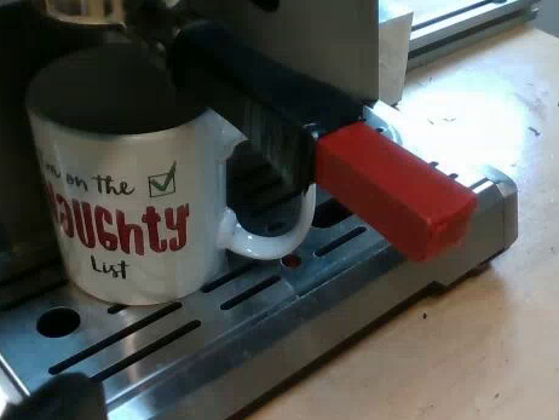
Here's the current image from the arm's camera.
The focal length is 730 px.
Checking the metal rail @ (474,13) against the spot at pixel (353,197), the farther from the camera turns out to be the metal rail @ (474,13).
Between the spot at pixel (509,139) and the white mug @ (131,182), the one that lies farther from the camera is the spot at pixel (509,139).
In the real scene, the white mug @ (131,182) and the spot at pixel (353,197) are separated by 0.123 metres, point to point.
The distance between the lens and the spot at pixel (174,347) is 0.328 metres.
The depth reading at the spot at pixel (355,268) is 0.376 metres.
